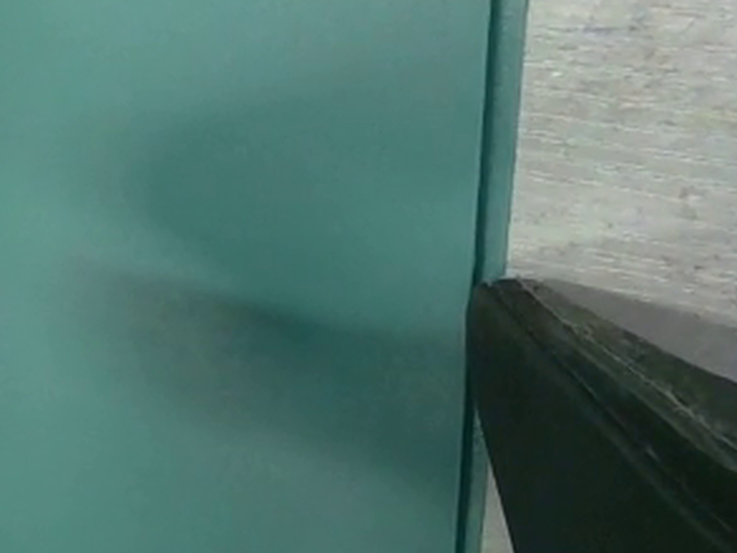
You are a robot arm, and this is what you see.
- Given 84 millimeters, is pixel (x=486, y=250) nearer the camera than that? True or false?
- False
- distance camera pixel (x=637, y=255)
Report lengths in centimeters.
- 15.0 centimeters
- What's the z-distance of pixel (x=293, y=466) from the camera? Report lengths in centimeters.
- 17.7 centimeters
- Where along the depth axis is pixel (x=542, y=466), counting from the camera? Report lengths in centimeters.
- 13.1 centimeters
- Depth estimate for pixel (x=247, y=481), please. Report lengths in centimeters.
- 18.1 centimeters
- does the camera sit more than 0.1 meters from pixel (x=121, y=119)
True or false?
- True
